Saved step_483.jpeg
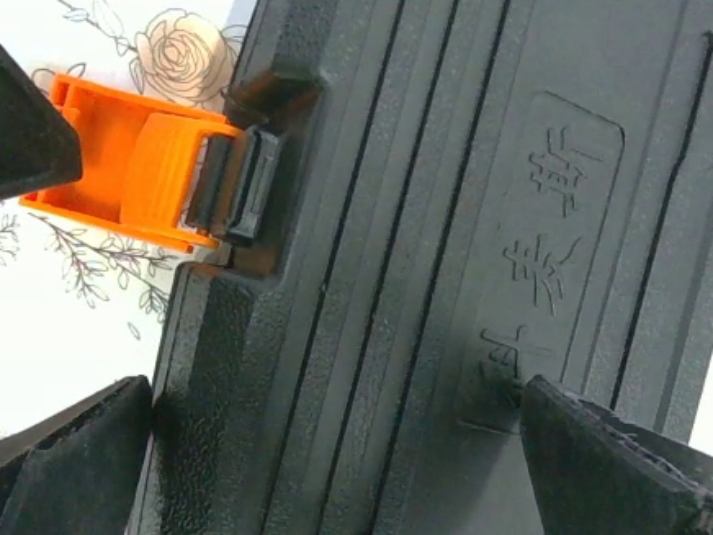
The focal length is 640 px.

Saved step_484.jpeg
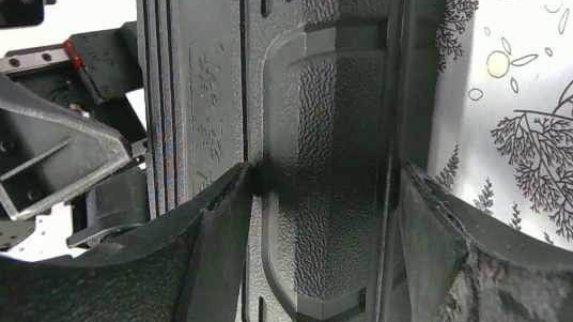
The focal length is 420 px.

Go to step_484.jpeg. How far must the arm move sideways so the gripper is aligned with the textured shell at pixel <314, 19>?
3 mm to the left
